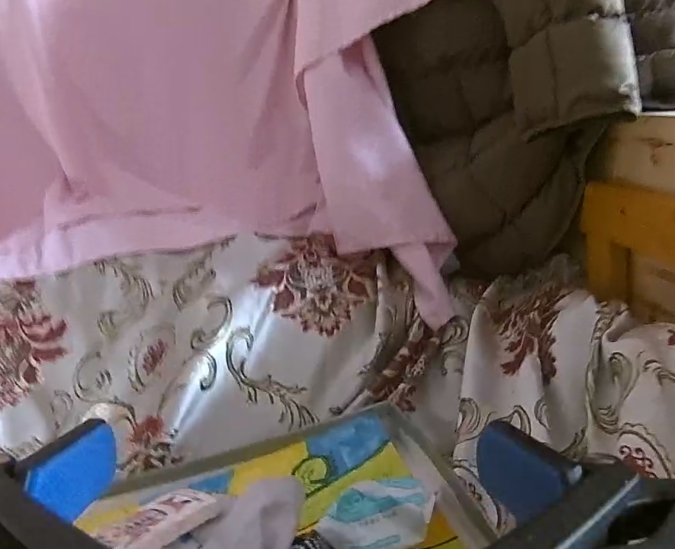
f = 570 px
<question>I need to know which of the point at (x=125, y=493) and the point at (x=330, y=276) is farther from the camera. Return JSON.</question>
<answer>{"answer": "point at (x=330, y=276)"}</answer>
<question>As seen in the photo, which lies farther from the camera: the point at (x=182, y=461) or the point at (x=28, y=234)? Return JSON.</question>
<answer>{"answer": "point at (x=28, y=234)"}</answer>
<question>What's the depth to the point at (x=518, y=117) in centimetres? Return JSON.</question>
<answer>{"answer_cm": 53.3}</answer>
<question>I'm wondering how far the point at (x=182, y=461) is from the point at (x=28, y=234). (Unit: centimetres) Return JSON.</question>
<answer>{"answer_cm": 44.4}</answer>
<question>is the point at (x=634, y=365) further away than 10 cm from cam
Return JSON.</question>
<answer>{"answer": true}</answer>
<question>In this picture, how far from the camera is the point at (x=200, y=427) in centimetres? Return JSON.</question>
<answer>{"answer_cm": 49.5}</answer>
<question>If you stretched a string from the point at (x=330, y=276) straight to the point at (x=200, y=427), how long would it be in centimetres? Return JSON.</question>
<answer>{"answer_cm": 21.8}</answer>
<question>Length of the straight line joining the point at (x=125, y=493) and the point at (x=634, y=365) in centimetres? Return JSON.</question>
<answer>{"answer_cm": 42.4}</answer>
